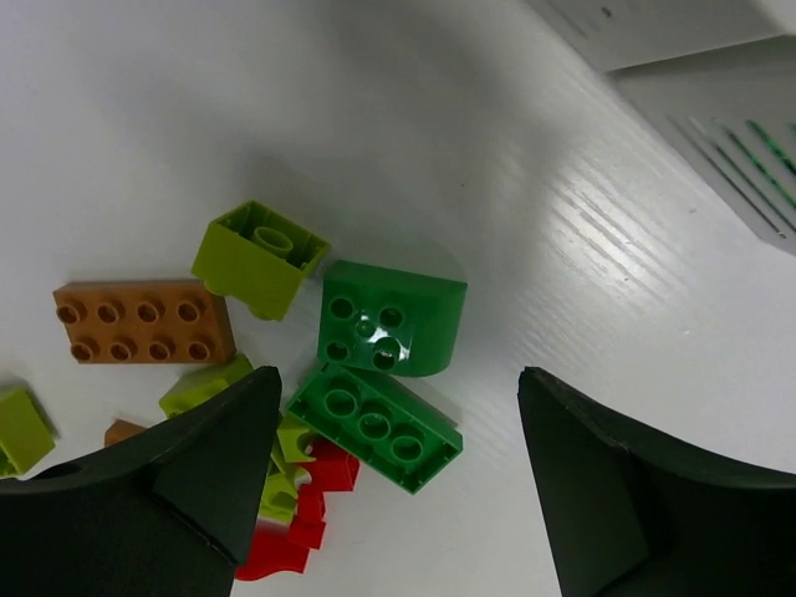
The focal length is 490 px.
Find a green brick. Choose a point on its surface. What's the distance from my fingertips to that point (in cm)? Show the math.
Where the fingertips would meet: at (397, 375), depth: about 14.9 cm
Green brick: at (361, 409), depth: about 19.1 cm
Forward = object depth - fingertip depth = 19.1 - 14.9 = 4.2 cm
Right of the fingertips: about -1.5 cm
Down from the fingertips: about 1.9 cm
Total distance = sqrt(forward^2 + right^2 + down^2) = sqrt(4.2^2 + (-1.5)^2 + 1.9^2) = 4.8 cm
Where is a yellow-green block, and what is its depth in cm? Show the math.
Location: (26, 438)
Edge pixels: (27, 391), (27, 470)
Size in pixels = 470 - 391 = 79 px
Real size: about 3.3 cm
Distance = focal length * real size / size in pixels = 490 * 3.3 / 79 = 20.5 cm
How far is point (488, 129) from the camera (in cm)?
15.4
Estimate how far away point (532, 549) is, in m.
0.222
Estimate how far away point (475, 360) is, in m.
0.186
